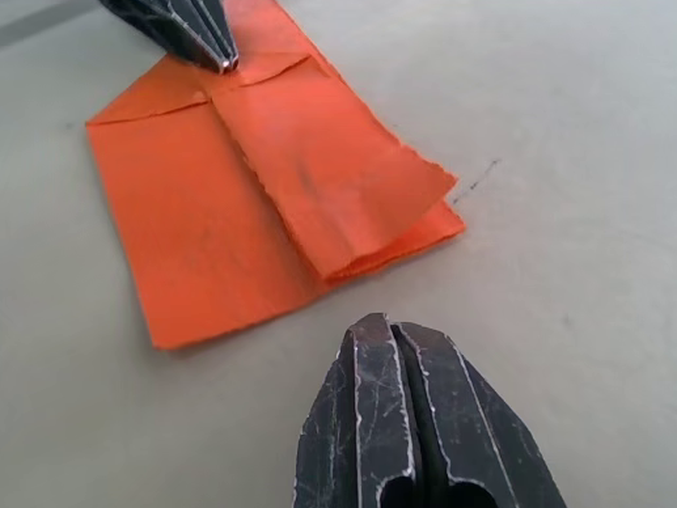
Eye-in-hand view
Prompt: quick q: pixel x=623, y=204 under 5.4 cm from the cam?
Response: no

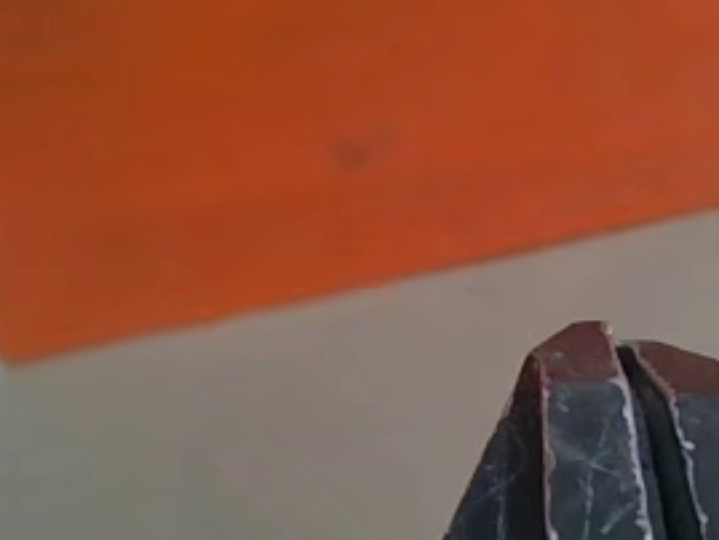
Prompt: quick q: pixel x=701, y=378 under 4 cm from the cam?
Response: no

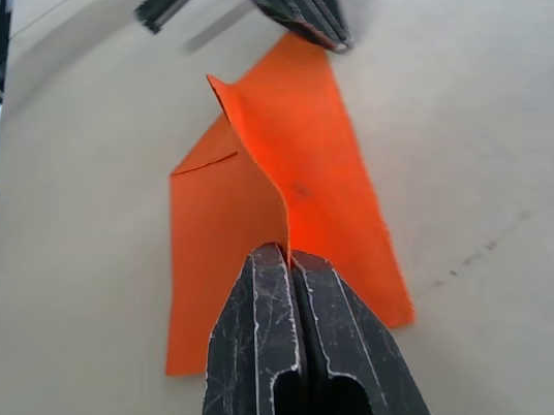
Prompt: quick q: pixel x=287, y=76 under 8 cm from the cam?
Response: no

